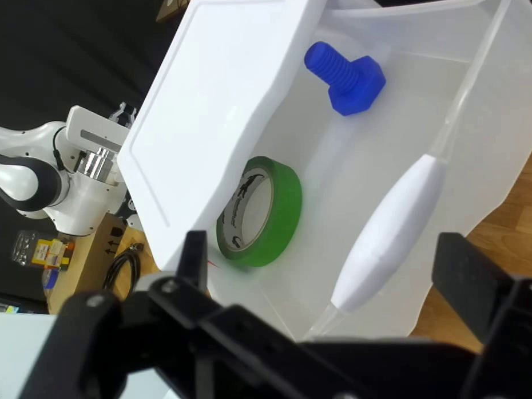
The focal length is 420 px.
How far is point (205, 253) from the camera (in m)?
0.139
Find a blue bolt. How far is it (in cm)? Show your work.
Position in the image: (356, 84)
Opposite edges: (327, 43), (369, 107)
Span in pixels = √((369 - 327)² + (107 - 43)²) = 77 px
True span ≈ 6.3 cm
Depth = focal length · true span / span in pixels = 420 · 6.3 / 77 = 34.4 cm
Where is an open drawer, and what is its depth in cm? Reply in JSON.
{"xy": [428, 95], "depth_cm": 30.0}
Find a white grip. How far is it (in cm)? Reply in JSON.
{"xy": [390, 236], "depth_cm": 20.7}
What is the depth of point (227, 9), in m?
0.465
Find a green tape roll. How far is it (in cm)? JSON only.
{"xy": [282, 216], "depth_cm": 37.2}
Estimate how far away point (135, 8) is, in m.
2.111
